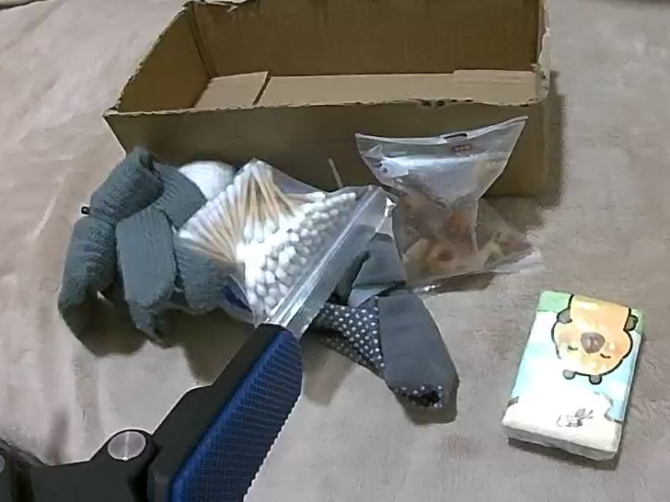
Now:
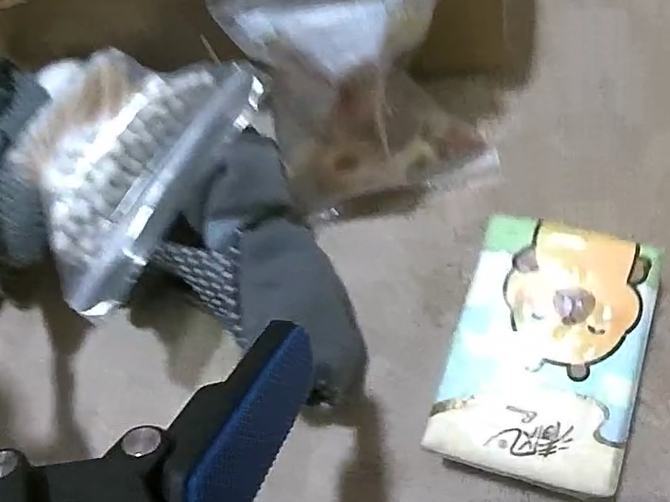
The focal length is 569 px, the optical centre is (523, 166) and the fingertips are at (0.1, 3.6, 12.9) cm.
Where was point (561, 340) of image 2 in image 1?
[585, 362]
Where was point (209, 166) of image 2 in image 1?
[358, 254]
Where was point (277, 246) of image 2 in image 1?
[404, 306]
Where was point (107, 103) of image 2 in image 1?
[272, 204]
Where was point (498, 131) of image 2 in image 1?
[539, 237]
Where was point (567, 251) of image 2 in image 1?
[587, 311]
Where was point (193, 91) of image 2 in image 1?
[344, 203]
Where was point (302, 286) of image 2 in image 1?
[419, 332]
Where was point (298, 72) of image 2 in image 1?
[421, 197]
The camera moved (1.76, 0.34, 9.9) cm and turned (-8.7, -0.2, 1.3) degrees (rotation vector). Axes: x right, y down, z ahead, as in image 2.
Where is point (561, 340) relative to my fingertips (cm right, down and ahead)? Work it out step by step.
Match in image 1: (585, 362)
Lens distortion: too large to triangulate
Estimated depth ≈ 12.7 cm
Right of the camera = (x - centre x) · depth / focal length = (561 - 523) · 12.7 / 569 = 0.8 cm
Down from the camera = (y - centre y) · depth / focal length = (340 - 166) · 12.7 / 569 = 3.9 cm
Offset = (right, down, depth) - fingertips = (0.8, 3.9, 12.7) - (0.1, 3.6, 12.9) = (0.7, 0.3, -0.2) cm
Between the fingers? yes
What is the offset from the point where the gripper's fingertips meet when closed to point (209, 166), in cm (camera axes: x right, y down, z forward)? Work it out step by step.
Match in image 1: (358, 254)
Lens distortion: too large to triangulate
Estimated depth ≈ 14.4 cm
Right of the camera ≈ -8.9 cm
Down from the camera ≈ 0.0 cm
Offset = (right, down, depth) - fingertips = (-8.9, 0.0, 14.4) - (0.1, 3.6, 12.9) = (-9.0, -3.6, 1.5) cm
Between the fingers? no
